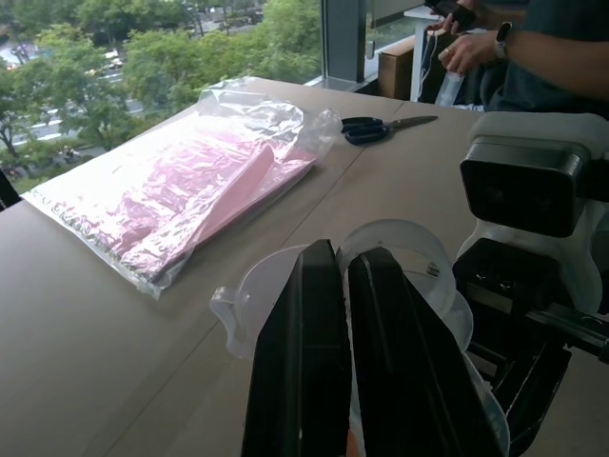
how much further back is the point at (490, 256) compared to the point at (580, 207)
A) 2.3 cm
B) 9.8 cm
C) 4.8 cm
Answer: A)
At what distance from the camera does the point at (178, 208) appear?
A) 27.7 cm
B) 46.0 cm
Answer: B)
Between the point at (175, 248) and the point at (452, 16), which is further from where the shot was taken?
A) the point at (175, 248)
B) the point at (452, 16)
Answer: B)
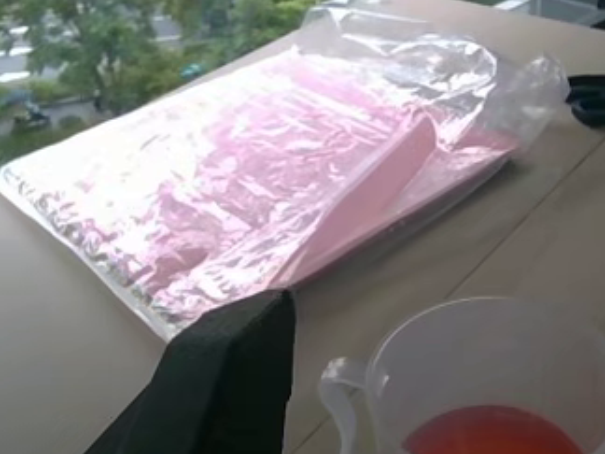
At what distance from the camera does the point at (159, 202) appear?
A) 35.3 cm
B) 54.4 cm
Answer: B)
